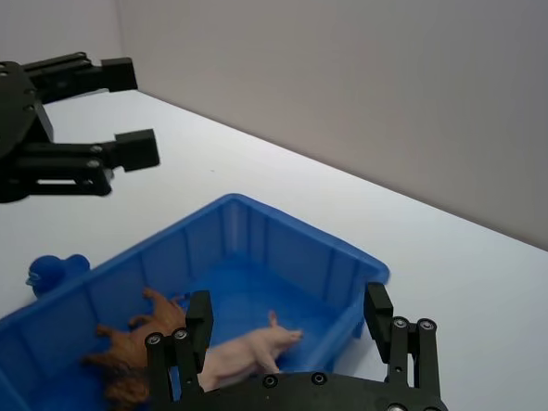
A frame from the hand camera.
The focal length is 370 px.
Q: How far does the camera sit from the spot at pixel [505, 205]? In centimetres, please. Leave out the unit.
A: 44.3
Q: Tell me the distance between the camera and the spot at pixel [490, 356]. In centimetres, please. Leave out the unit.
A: 31.1
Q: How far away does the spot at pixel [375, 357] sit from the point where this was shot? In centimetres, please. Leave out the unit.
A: 30.5
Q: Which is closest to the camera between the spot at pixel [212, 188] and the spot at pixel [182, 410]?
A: spot at pixel [182, 410]
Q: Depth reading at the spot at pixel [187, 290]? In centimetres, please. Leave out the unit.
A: 34.9
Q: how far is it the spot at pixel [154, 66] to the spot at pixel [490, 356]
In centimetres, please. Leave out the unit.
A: 76.6
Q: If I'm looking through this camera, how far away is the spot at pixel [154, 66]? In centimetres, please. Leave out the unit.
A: 77.1
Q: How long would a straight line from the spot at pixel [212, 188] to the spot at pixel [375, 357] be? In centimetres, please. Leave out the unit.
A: 31.2
